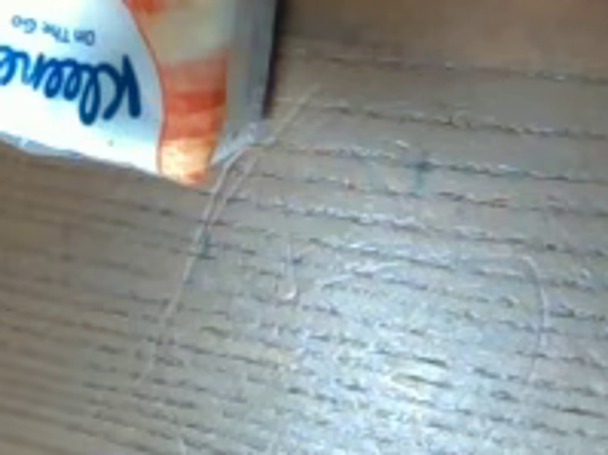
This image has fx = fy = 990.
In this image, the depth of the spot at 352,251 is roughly 157 millimeters.
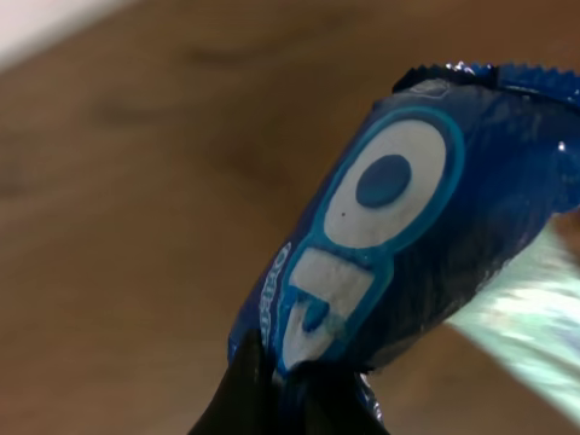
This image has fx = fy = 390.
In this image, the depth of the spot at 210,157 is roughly 275 millimeters.
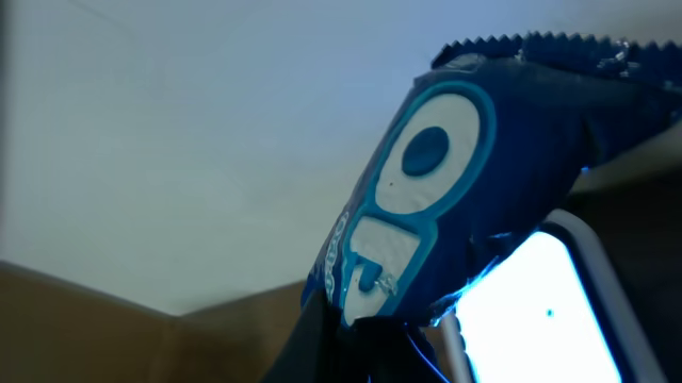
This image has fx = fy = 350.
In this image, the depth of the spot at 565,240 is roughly 169 millimeters.
